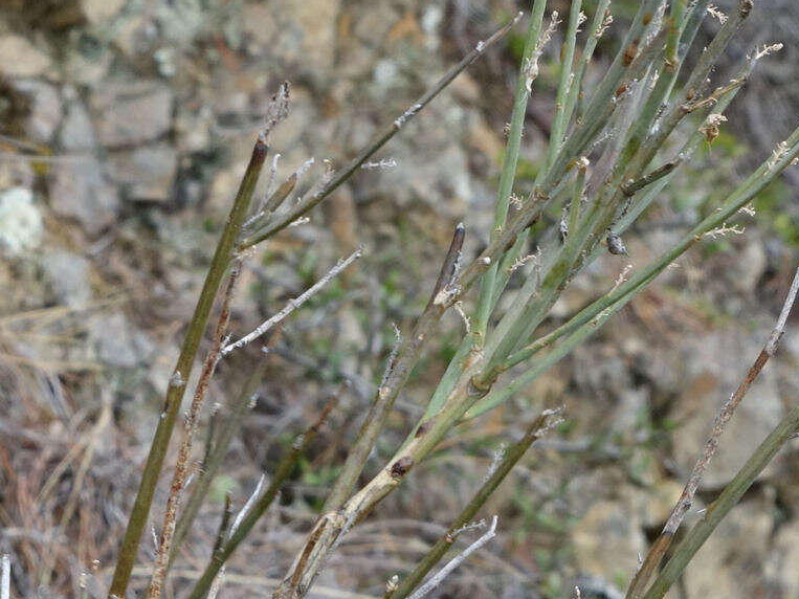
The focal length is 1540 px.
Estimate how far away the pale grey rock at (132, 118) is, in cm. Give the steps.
Endpoints: (92, 108), (173, 108)
Actual size ≈ 16.5 cm
Size in the image = 173 − 92 = 81 px
Distance = focal length × actual size / size in the image = 1540 × 16.5 / 81 = 313.7 cm
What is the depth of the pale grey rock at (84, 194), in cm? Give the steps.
Endpoints: (90, 152), (90, 238)
Actual size ≈ 16.6 cm
Size in the image = 238 − 152 = 86 px
Distance = focal length × actual size / size in the image = 1540 × 16.6 / 86 = 297.3 cm
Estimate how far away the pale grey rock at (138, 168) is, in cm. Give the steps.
Endpoints: (107, 162), (177, 162)
Actual size ≈ 14.2 cm
Size in the image = 177 − 107 = 70 px
Distance = focal length × actual size / size in the image = 1540 × 14.2 / 70 = 312.4 cm
